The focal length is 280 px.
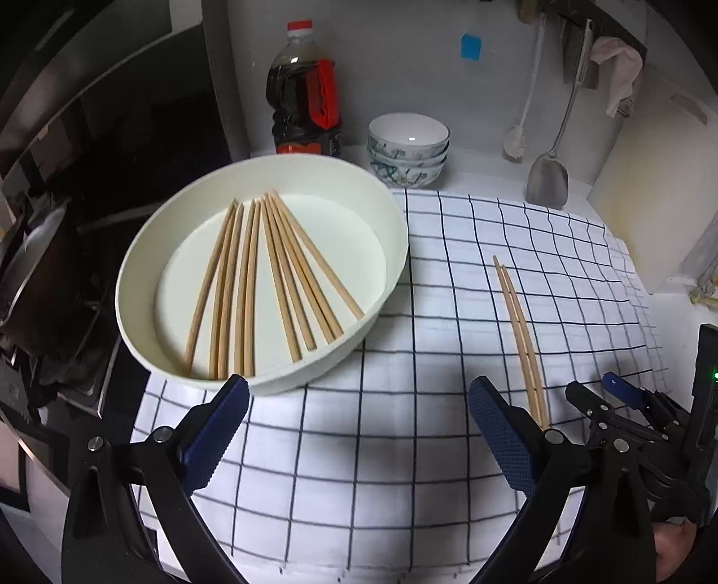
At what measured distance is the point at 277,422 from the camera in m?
0.208

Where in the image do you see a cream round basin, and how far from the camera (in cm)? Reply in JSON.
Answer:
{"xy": [400, 234], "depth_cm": 23.1}

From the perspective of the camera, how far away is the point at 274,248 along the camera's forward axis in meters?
0.285

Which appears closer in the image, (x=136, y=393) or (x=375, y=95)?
(x=136, y=393)

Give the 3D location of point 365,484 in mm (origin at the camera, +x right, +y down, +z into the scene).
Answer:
(5, 142, 180)

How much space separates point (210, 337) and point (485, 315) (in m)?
0.273

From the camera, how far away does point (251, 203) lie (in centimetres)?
32.8

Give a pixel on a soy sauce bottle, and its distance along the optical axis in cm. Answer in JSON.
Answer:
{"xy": [305, 99], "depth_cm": 27.2}

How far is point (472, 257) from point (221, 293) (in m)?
0.288

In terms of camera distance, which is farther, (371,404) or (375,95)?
(375,95)

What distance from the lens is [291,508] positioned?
6.48 inches

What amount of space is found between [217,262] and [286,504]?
0.250m

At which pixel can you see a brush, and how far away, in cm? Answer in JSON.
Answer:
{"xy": [516, 139], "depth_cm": 36.7}

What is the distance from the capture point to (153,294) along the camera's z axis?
249 millimetres

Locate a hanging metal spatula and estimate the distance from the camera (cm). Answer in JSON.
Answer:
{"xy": [548, 175], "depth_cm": 34.1}

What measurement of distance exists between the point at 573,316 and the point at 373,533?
1.060 feet

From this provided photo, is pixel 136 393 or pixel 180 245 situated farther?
pixel 180 245

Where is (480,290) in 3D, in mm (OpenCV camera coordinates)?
(136, -11, 288)

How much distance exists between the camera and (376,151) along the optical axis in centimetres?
33.6

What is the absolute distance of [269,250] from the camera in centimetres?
28.0

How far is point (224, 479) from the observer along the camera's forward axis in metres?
0.173
